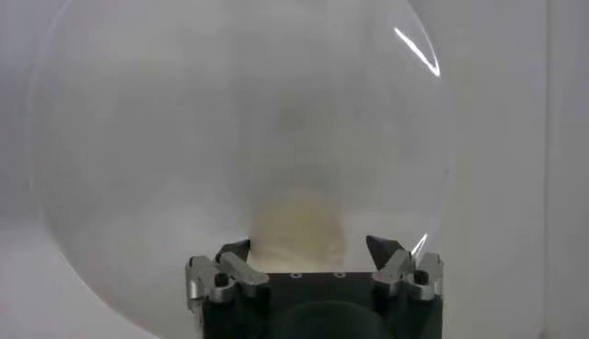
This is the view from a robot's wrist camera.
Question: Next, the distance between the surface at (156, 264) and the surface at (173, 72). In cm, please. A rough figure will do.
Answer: Around 14 centimetres

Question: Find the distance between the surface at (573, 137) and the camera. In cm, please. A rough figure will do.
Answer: Around 33 centimetres

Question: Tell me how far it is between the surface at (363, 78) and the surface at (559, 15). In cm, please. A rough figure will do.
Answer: Around 25 centimetres

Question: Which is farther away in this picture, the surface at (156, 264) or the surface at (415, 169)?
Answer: The surface at (415, 169)

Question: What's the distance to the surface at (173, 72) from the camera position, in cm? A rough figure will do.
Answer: Around 21 centimetres

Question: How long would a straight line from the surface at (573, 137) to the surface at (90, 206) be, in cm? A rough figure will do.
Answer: Around 47 centimetres

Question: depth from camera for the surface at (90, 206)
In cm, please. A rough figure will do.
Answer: Around 20 centimetres

